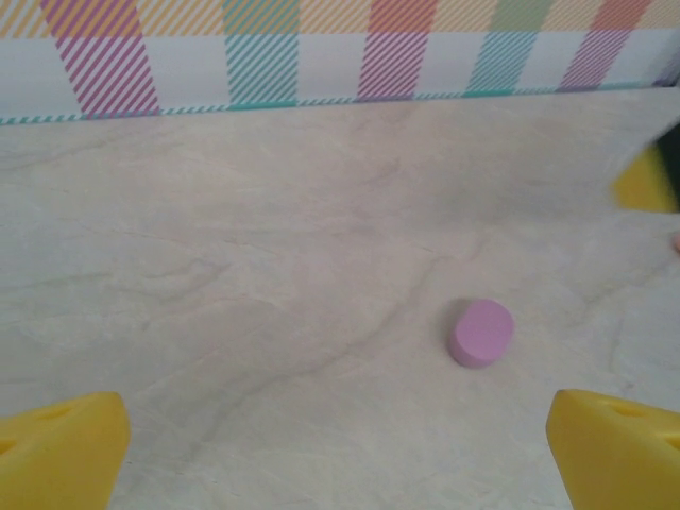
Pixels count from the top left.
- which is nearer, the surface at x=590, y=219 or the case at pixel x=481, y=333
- The case at pixel x=481, y=333.
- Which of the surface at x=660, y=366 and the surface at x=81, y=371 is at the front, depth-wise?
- The surface at x=81, y=371 is closest.
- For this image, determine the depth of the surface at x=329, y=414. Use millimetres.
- It's roughly 297 millimetres from the lens.
